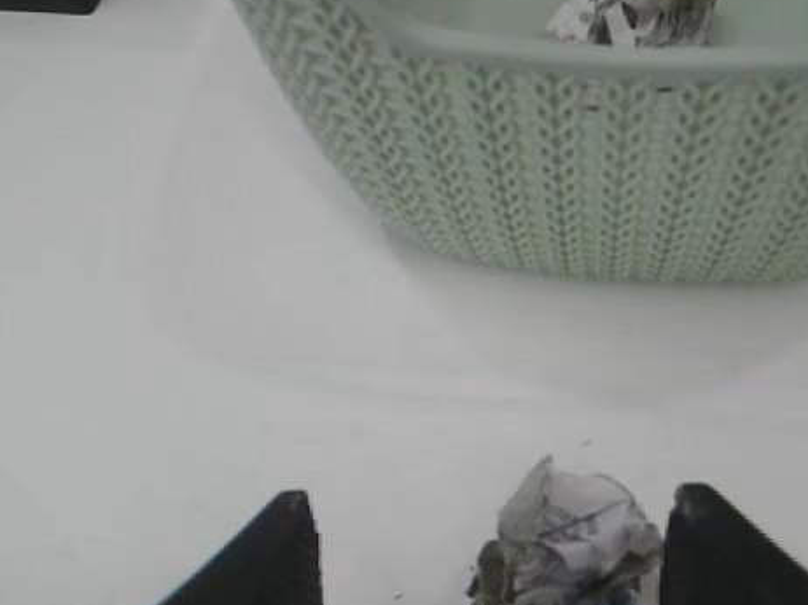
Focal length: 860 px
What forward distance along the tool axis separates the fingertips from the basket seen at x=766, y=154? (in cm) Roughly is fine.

About 3 centimeters.

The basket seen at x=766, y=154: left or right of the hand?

The basket seen at x=766, y=154? right.

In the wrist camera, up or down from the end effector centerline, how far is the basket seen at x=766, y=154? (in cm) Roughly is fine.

That's 4 centimeters up, gripper frame.

